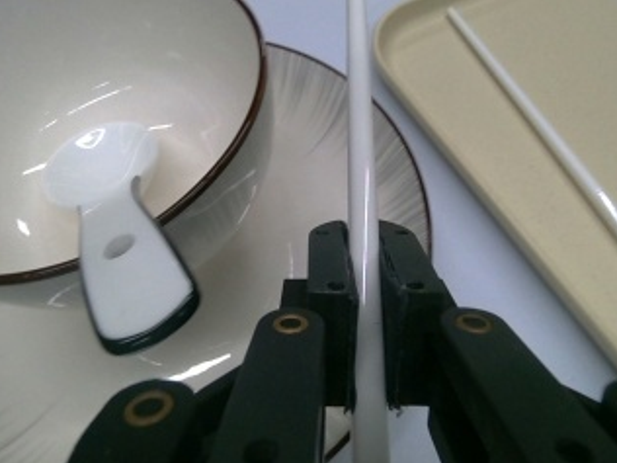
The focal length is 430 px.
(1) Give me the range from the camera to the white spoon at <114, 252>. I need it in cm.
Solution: 7.8 centimeters
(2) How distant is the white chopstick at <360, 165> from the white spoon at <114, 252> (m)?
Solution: 0.062 meters
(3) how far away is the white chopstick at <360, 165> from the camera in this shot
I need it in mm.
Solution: 109 millimeters
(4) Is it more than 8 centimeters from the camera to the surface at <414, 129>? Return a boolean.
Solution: true
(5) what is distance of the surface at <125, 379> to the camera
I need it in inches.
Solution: 5.7 inches
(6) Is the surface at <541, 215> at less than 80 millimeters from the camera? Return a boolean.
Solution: false
